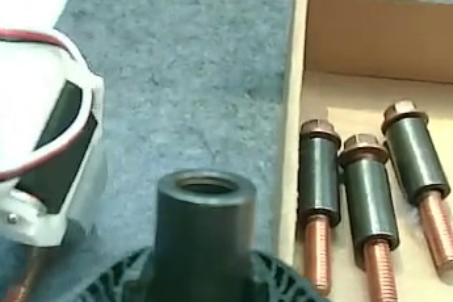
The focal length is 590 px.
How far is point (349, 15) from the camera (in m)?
0.264
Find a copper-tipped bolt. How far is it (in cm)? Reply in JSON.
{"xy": [420, 173], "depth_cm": 23.9}
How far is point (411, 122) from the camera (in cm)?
25.3
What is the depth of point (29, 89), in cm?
15.5
